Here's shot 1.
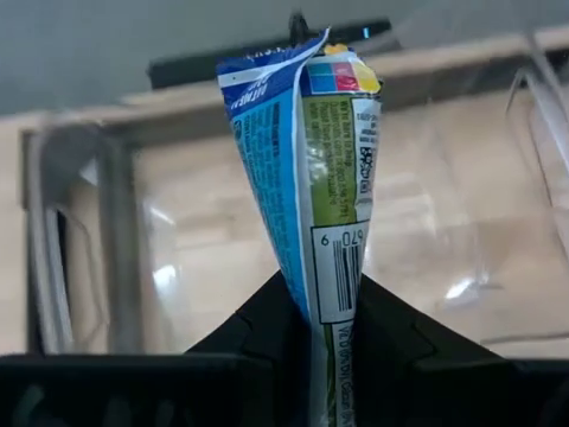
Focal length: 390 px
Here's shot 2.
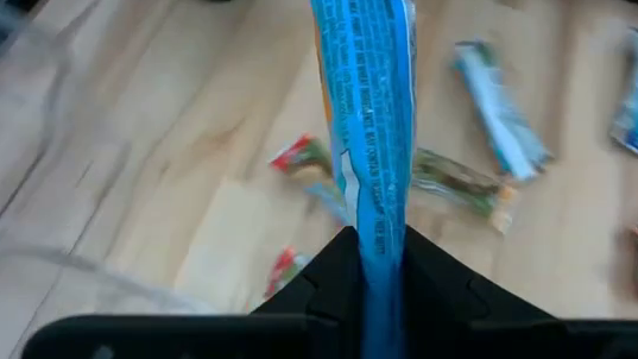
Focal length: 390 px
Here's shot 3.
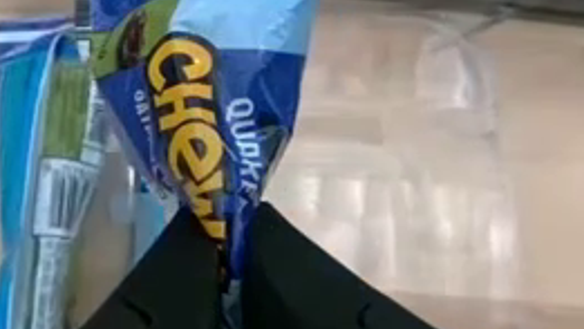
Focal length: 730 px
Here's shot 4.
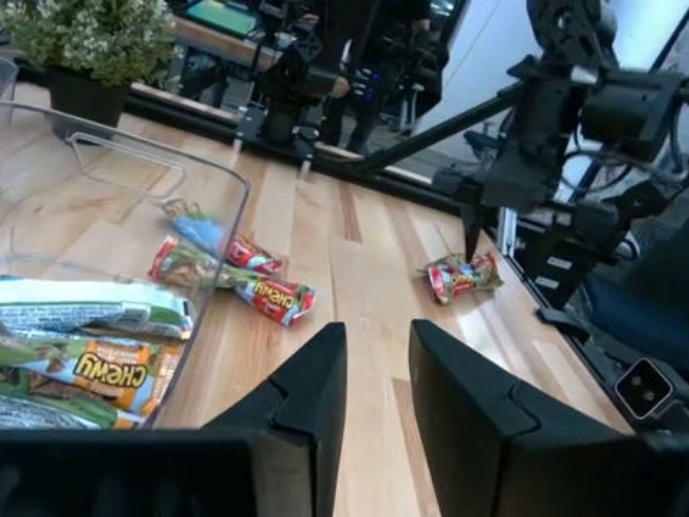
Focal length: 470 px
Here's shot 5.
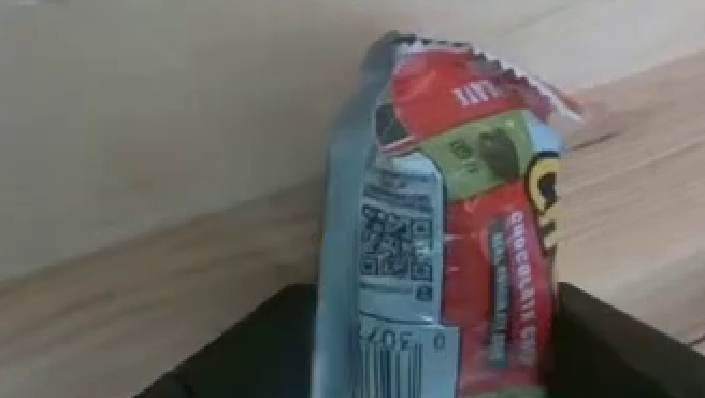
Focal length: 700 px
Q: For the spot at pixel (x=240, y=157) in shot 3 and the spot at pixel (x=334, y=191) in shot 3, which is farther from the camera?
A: The spot at pixel (x=334, y=191) in shot 3 is farther.
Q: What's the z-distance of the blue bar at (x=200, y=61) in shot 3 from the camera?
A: Maybe 0.097 m.
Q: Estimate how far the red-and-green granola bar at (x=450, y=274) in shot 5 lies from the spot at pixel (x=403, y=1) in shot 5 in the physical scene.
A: ~0.038 m
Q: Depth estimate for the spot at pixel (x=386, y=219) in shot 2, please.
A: I'd say 0.087 m.
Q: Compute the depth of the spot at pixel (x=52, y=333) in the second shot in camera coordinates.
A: Depth: 0.036 m.
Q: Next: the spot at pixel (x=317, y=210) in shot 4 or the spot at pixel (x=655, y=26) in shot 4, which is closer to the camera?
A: Going with the spot at pixel (x=317, y=210) in shot 4.
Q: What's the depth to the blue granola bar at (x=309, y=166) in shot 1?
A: Close to 0.074 m.
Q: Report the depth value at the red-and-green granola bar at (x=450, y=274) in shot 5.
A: About 0.084 m from the camera.
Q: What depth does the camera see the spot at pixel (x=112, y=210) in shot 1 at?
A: It's roughly 0.270 m from the lens.
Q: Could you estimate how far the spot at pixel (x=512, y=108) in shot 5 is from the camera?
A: Close to 0.084 m.
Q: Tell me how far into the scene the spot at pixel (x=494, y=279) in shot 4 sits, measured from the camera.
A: Maybe 0.567 m.
